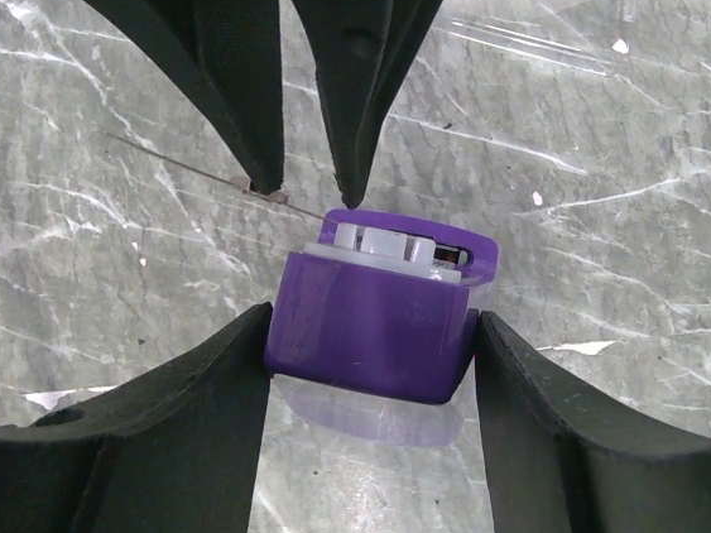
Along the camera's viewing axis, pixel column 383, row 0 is 9.8 centimetres out.
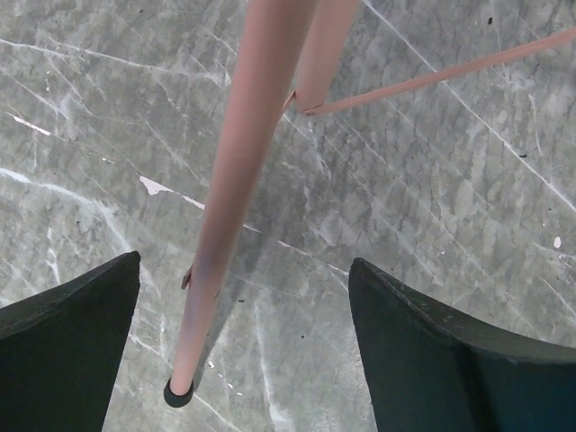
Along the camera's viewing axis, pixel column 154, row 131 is 28.5 centimetres out.
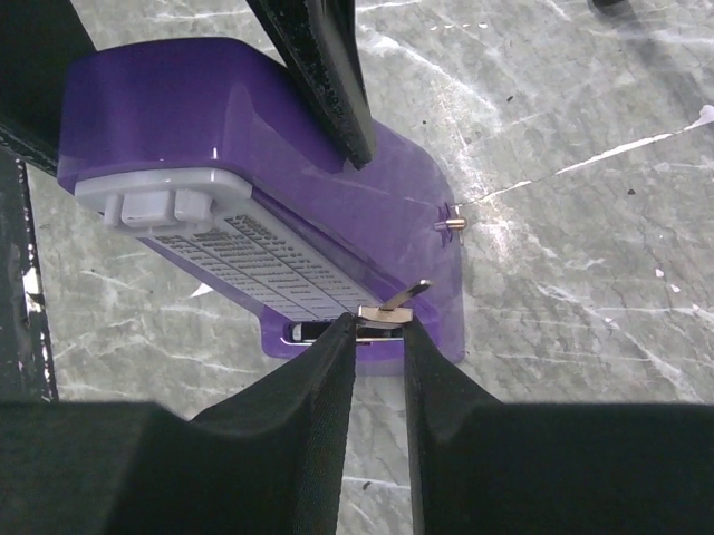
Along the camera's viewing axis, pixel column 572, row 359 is 24.3 centimetres out.
